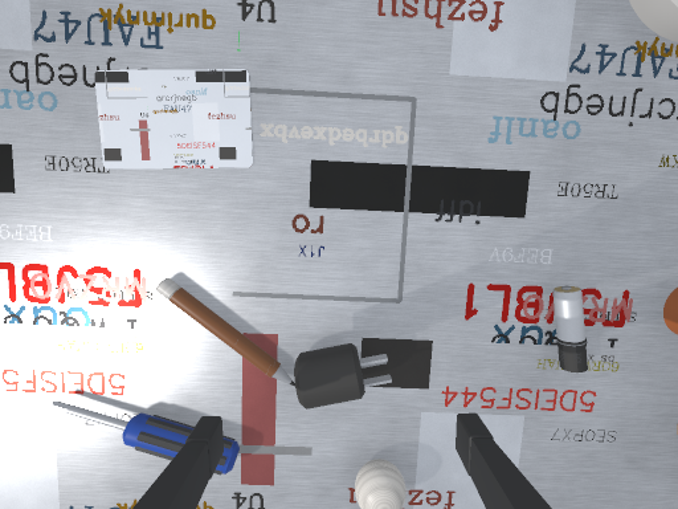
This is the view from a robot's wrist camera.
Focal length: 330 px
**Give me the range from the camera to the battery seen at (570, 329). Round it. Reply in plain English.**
Its depth is about 20cm.

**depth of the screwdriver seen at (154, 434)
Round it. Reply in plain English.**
The camera is 20cm from the screwdriver seen at (154, 434).

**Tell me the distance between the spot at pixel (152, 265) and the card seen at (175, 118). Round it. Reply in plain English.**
Around 9cm.

